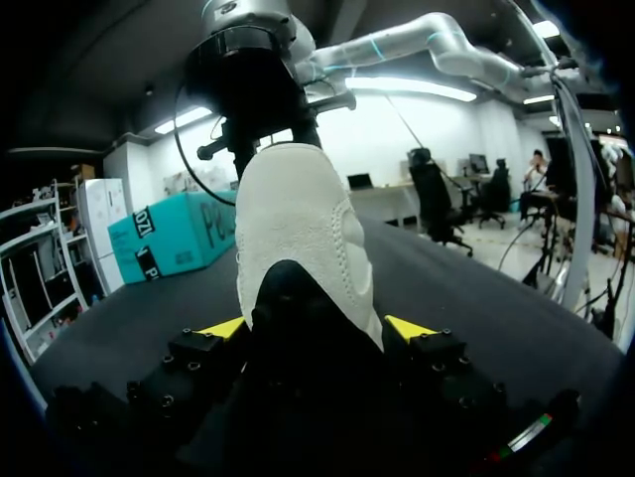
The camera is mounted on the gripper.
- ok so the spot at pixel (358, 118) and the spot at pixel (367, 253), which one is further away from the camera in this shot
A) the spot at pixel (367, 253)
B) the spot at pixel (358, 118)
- B
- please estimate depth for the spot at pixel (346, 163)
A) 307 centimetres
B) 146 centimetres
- A
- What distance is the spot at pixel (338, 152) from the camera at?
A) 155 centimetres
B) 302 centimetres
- B
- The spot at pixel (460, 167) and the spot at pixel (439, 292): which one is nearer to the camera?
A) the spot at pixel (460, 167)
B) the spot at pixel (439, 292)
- B
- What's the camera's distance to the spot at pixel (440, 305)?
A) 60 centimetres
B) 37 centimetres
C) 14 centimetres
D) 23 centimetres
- C
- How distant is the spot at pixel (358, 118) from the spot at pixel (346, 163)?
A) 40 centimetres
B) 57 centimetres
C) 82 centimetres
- C
